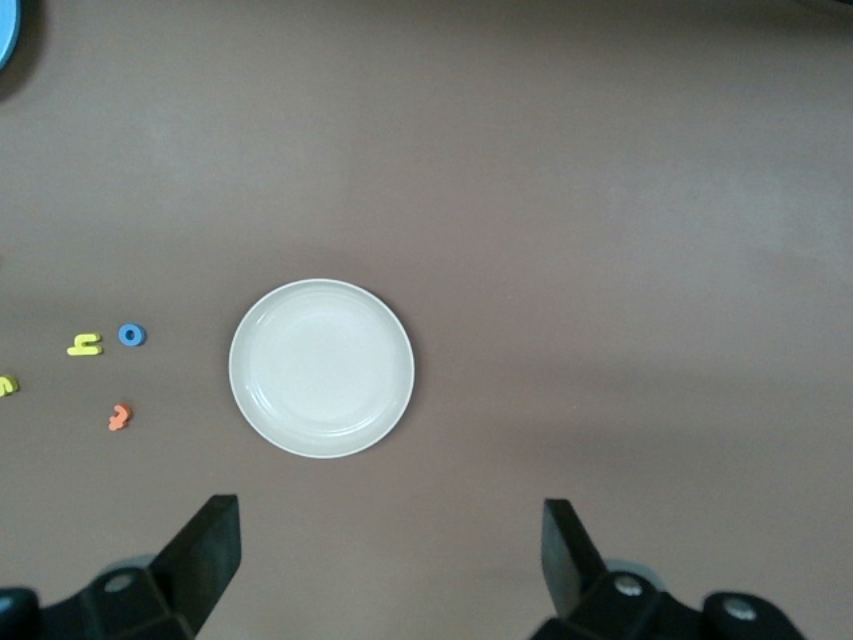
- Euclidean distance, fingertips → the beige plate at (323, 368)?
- 16.7 inches
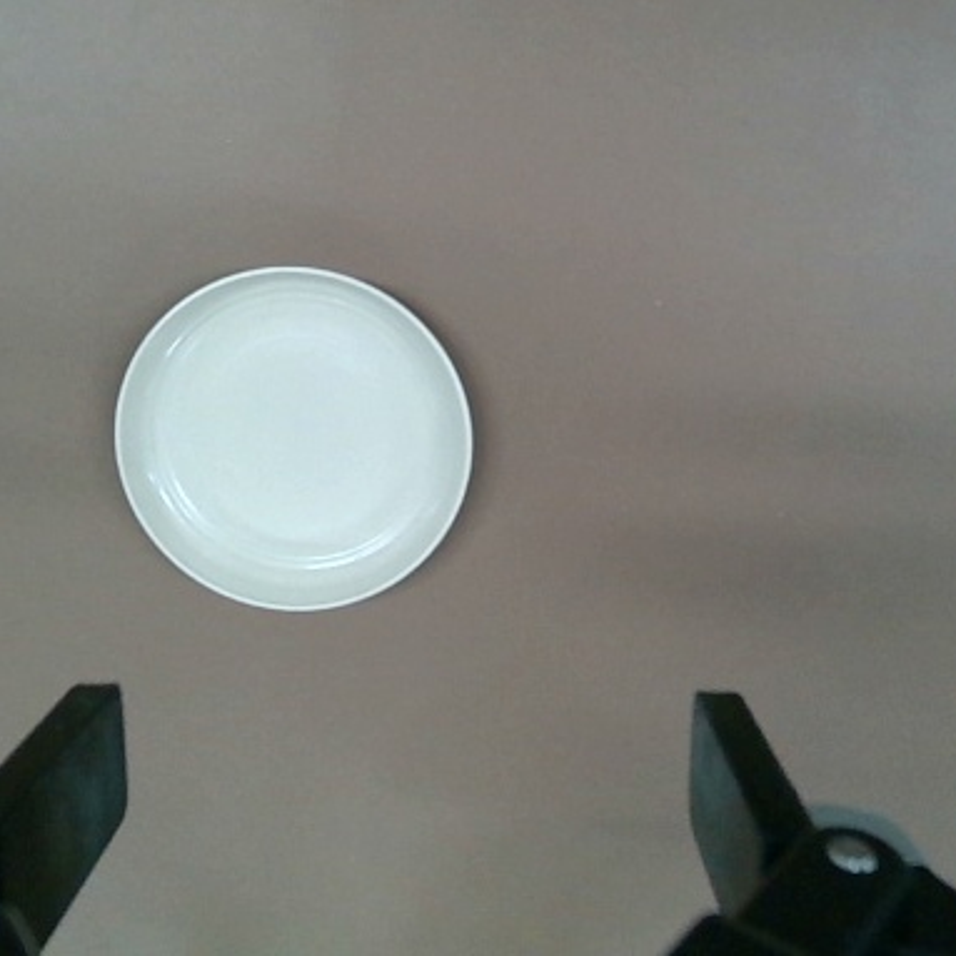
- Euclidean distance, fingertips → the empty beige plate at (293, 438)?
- 15.9 inches
